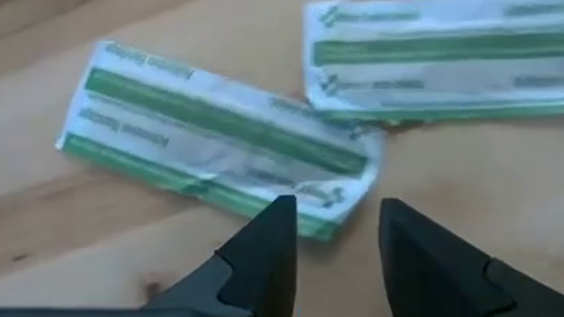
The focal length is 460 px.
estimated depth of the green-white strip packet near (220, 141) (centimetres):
14
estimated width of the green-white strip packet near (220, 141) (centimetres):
4
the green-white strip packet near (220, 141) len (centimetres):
10
